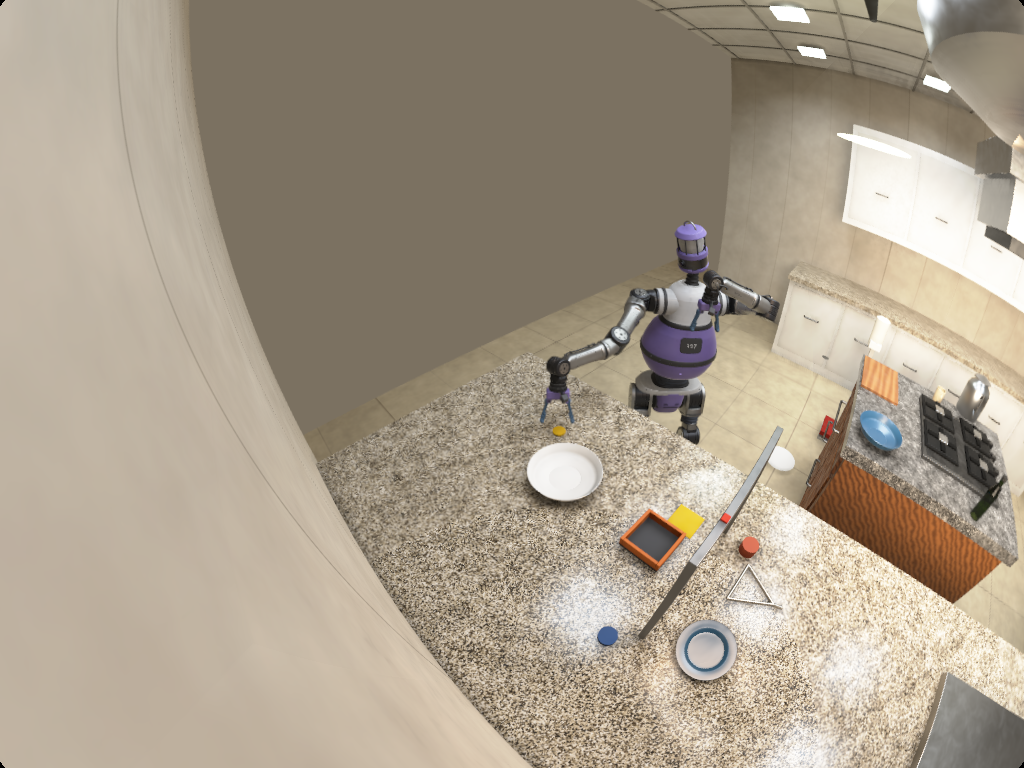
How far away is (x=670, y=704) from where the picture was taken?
0.654 meters

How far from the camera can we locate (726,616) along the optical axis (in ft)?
2.685

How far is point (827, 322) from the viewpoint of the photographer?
284.0cm

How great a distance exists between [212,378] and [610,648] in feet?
3.355

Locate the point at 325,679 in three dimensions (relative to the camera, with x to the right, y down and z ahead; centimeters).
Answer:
(-8.4, 13.3, 12.2)

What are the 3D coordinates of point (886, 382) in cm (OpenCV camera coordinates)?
(222.2, -0.9, 150.2)

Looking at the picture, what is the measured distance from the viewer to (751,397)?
294.7 centimetres

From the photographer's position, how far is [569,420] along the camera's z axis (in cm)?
154.7

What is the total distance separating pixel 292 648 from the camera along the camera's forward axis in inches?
4.53

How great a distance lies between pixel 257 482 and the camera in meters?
0.239

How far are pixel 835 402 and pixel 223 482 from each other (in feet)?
13.659

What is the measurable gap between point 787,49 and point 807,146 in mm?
1134

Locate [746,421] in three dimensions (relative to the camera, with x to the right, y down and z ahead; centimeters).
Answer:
(191.2, 30.6, 271.7)

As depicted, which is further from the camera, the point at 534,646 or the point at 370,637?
the point at 534,646

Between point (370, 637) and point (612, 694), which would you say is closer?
point (370, 637)

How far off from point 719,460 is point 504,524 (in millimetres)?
835

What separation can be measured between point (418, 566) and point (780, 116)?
503.3 cm

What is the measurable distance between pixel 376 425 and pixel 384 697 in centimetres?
302.3

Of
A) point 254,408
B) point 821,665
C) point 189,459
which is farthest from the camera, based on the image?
point 821,665

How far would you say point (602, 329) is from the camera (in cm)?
404.9

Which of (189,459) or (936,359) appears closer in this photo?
(189,459)

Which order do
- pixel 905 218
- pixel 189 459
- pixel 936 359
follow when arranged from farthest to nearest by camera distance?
pixel 936 359, pixel 905 218, pixel 189 459

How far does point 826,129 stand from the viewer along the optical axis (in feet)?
7.891
